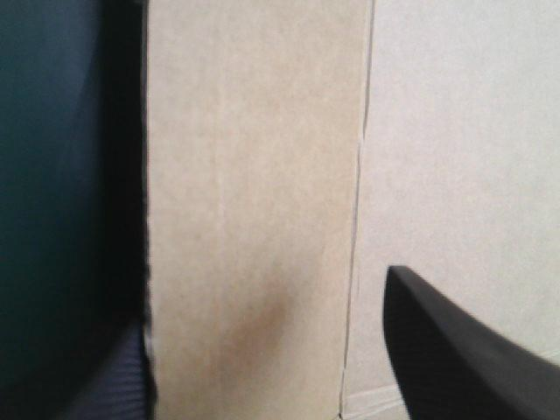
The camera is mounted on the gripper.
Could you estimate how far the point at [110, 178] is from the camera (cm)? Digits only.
12.7

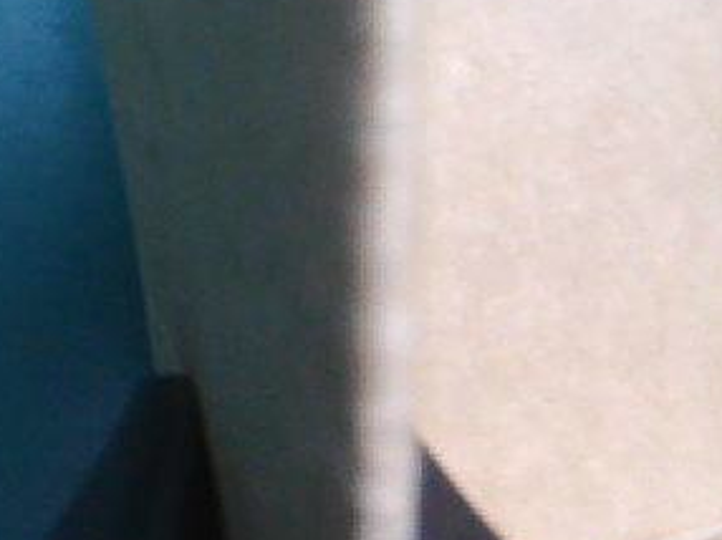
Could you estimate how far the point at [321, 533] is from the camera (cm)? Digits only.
7.2

